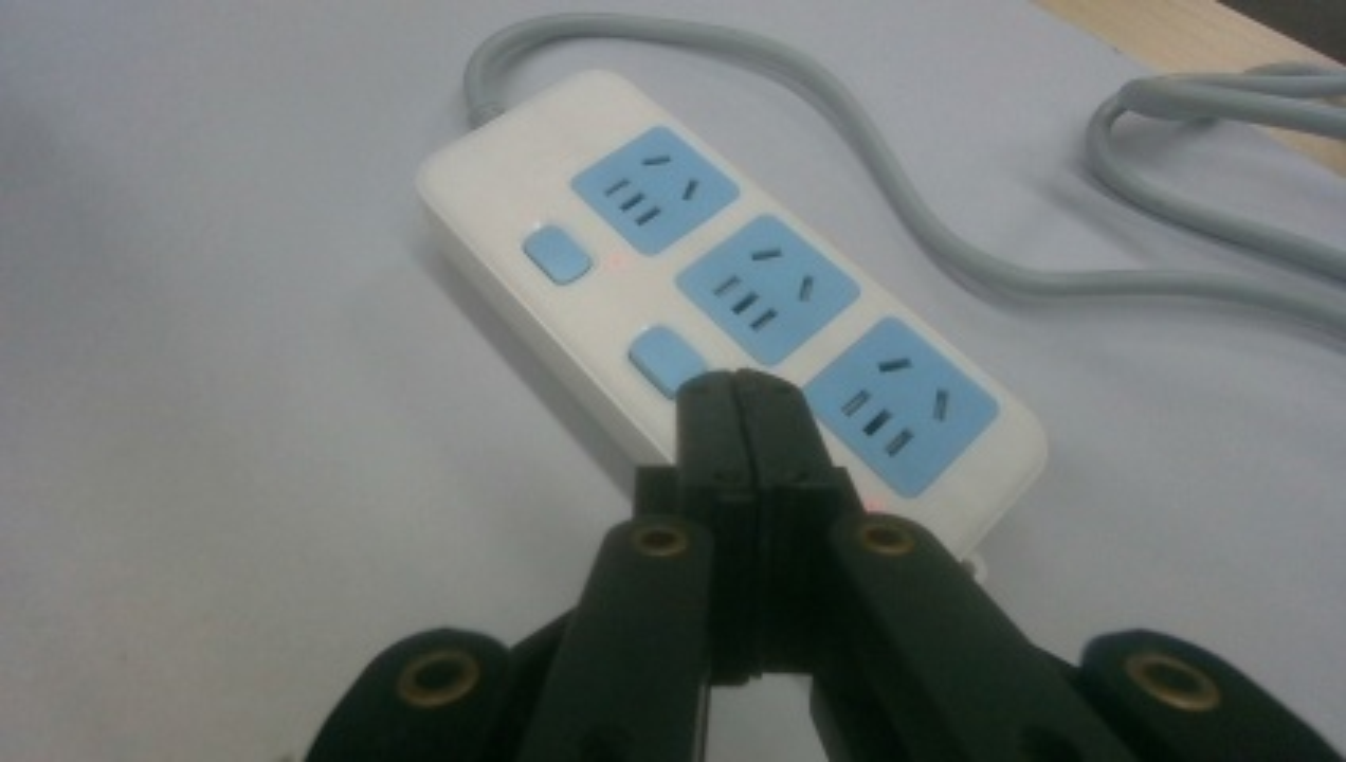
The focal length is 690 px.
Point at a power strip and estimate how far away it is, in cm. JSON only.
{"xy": [636, 258], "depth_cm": 17.3}
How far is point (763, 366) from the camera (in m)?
0.16
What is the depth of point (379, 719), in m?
0.05
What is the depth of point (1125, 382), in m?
0.19
